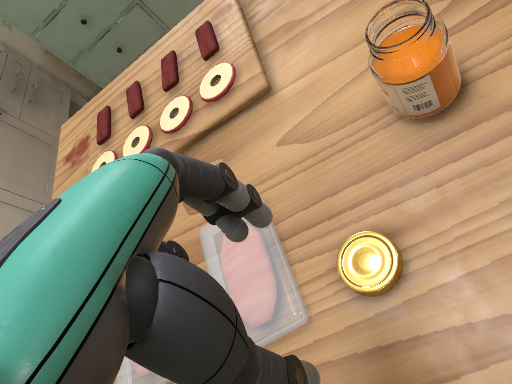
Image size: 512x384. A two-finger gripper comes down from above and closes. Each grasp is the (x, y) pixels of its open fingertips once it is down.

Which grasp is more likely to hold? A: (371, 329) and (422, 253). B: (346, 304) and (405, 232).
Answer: B

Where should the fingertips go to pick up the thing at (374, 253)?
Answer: [[345, 298], [396, 230]]

